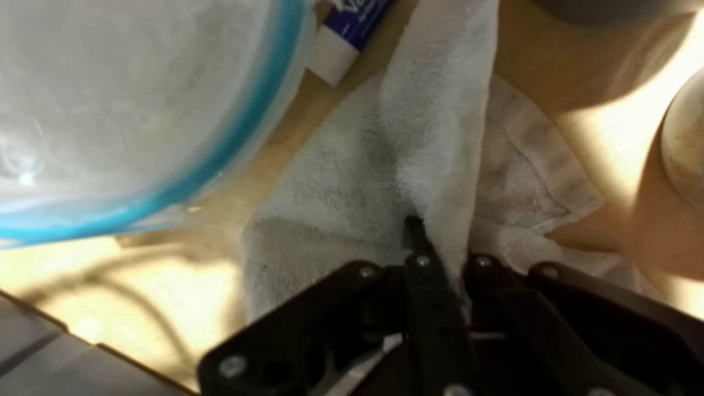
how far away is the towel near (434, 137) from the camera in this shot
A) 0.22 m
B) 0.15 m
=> B
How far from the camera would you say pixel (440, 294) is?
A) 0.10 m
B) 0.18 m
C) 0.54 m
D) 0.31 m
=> A
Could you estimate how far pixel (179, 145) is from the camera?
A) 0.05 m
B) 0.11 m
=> B
